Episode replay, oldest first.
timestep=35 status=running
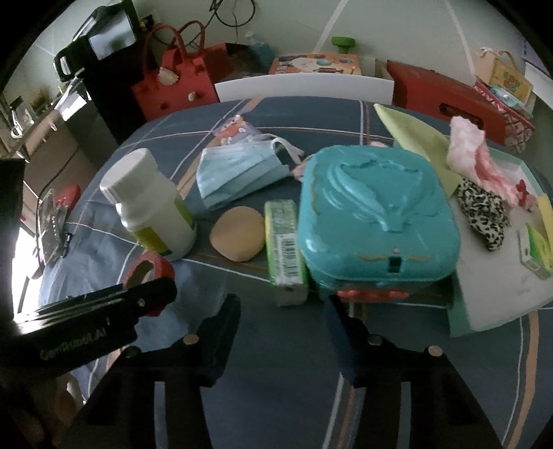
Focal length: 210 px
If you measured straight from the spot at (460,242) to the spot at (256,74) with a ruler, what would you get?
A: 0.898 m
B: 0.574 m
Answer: B
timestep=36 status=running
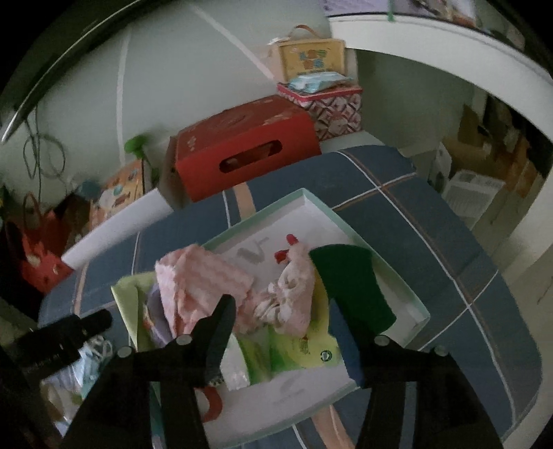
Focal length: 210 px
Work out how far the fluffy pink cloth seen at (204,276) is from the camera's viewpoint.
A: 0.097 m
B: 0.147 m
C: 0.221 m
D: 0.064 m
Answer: C
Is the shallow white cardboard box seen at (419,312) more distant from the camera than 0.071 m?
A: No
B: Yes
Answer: B
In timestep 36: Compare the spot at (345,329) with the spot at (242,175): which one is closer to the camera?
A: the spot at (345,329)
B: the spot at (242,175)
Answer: A
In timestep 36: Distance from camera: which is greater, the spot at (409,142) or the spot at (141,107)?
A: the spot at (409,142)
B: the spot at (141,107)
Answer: A
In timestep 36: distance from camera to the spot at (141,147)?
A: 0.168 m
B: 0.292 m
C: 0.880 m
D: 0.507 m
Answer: D
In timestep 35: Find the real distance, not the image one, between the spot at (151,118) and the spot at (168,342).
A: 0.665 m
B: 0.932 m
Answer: A
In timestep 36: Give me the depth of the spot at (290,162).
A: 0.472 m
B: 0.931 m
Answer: A
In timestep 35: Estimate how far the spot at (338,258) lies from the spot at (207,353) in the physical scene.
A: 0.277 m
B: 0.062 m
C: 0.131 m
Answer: B
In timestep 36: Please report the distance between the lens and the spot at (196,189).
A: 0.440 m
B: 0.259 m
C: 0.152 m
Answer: A
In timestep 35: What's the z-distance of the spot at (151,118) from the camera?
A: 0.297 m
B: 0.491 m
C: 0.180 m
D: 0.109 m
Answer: B
